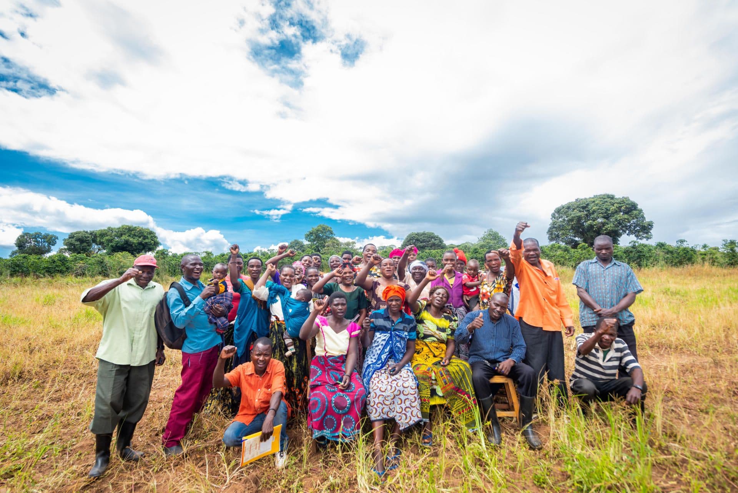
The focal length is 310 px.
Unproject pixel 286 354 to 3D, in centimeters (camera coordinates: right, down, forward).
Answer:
(-109, 142, 409)

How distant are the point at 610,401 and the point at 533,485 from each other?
60.9 inches

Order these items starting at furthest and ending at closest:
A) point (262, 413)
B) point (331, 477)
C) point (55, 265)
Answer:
1. point (55, 265)
2. point (262, 413)
3. point (331, 477)

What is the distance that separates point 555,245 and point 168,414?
76.0 ft

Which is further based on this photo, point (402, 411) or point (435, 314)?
point (435, 314)

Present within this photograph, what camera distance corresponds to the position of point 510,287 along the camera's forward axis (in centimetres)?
465

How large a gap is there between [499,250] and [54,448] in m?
6.05

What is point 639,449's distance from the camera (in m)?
2.71

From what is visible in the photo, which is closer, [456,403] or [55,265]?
[456,403]

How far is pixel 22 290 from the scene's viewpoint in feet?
43.5

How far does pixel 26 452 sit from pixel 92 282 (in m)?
17.0

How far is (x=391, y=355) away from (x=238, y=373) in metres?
1.80

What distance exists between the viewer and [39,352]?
6.30m

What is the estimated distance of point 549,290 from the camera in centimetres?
402

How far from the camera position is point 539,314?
395 cm

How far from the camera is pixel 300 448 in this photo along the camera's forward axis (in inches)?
137

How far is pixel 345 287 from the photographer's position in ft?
14.3

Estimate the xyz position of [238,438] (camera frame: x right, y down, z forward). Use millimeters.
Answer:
(-1389, 2049, 3316)

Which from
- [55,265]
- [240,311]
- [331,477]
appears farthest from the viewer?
[55,265]

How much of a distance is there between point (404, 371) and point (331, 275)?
1.58 meters

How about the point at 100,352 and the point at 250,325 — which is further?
the point at 250,325

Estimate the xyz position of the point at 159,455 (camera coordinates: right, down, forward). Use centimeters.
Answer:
(-234, 234, 347)

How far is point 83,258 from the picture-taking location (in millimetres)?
19484
